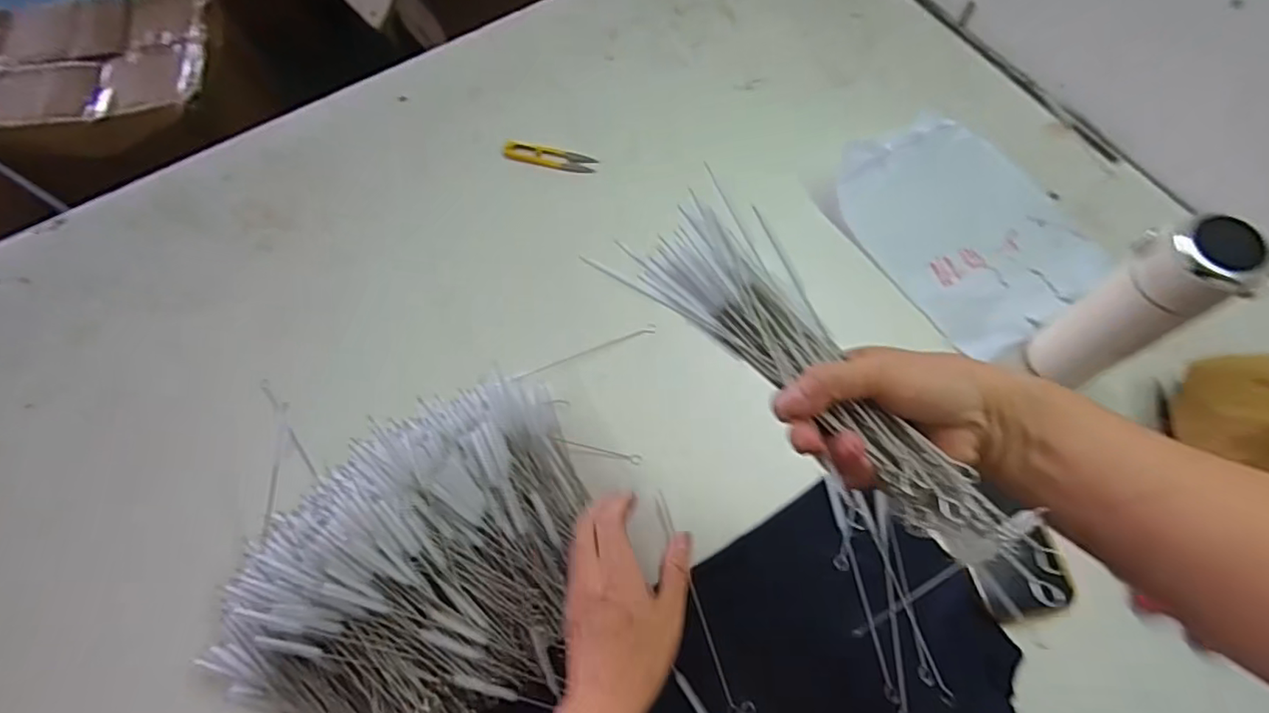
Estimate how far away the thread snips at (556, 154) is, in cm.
73.7
